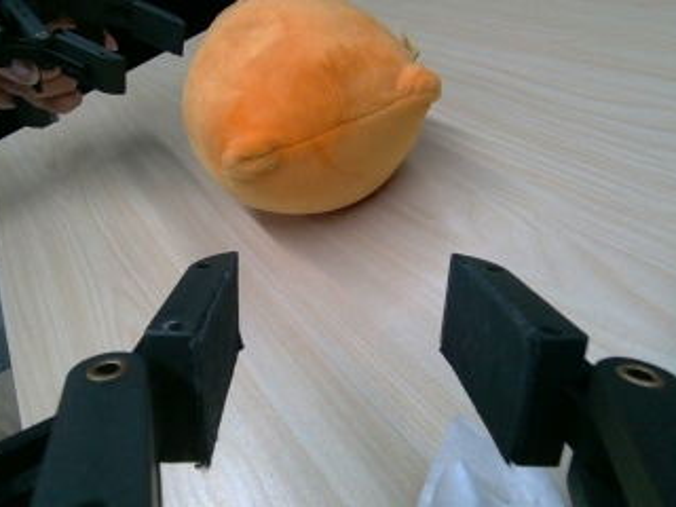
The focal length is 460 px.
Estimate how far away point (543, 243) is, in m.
0.213
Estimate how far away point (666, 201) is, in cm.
21.1
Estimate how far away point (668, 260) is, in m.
0.191
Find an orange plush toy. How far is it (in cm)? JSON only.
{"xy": [311, 91], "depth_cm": 20.3}
